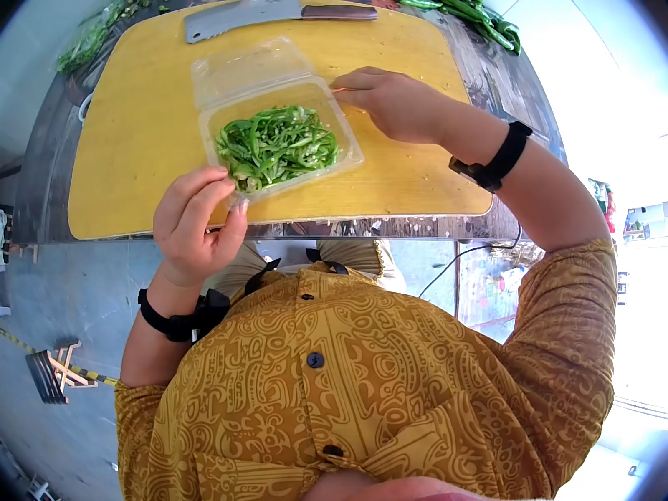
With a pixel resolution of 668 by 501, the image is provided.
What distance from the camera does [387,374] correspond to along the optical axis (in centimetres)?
16.5

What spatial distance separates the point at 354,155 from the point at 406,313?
0.488 feet

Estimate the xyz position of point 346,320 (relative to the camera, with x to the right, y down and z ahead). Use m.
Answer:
(0.010, 0.057, 0.204)

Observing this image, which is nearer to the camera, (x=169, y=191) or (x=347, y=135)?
(x=169, y=191)

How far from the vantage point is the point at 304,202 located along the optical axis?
0.863 ft

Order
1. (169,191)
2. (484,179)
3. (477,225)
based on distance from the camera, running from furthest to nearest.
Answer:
(477,225) → (484,179) → (169,191)

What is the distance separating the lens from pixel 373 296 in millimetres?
223

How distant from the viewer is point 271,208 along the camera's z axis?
0.838ft

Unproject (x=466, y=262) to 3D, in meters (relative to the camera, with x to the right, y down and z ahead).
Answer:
(0.679, 0.061, 1.187)

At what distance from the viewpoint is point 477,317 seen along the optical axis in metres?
1.241

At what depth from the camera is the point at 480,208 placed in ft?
1.030

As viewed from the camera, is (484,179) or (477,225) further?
(477,225)

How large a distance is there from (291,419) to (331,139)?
250 mm

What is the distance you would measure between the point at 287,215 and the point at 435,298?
1055 millimetres

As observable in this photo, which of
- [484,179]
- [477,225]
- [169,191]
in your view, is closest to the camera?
[169,191]

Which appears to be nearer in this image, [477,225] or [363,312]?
[363,312]

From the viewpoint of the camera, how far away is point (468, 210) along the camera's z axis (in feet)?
1.012

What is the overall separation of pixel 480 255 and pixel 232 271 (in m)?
1.234

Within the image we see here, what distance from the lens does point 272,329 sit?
200mm

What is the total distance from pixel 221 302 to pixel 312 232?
14.1 cm

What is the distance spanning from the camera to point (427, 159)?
0.976ft

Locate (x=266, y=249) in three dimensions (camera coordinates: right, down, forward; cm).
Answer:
(-26.6, -0.5, 98.0)

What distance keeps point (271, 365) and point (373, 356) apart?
7.8 cm
